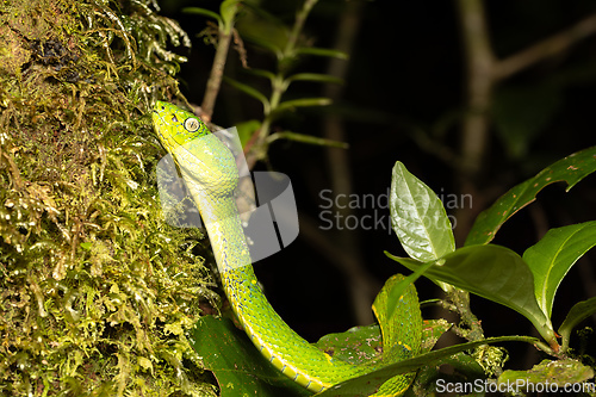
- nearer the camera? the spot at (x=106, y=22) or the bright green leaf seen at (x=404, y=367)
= bright green leaf seen at (x=404, y=367)
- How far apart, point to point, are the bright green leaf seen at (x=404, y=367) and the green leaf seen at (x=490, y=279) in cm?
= 4.0
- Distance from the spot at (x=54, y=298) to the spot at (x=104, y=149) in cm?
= 5.7
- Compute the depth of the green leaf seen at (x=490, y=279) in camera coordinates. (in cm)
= 25.1
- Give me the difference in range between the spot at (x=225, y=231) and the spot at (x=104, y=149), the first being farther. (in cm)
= 5.9
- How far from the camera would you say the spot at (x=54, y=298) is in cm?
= 26.1
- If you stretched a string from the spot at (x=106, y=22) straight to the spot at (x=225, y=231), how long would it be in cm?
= 10.2
